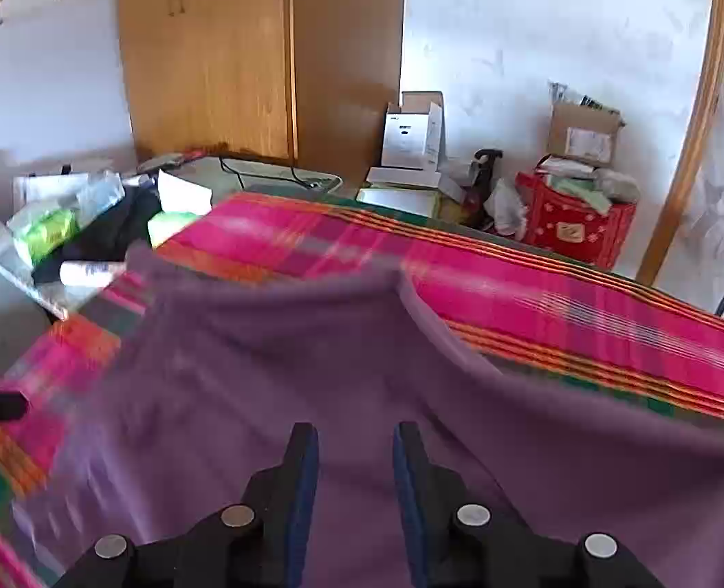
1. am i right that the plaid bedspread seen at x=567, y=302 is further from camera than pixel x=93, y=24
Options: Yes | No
No
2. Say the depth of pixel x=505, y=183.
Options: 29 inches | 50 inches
50 inches
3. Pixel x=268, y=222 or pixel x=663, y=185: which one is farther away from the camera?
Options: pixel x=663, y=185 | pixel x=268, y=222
pixel x=663, y=185
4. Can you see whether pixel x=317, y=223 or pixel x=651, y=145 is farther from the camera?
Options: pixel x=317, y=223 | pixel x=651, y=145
pixel x=651, y=145
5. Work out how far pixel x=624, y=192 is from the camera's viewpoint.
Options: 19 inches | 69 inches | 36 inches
36 inches
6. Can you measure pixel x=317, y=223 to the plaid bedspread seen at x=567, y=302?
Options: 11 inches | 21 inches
11 inches
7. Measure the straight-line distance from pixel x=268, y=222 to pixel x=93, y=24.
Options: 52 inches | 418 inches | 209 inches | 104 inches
52 inches
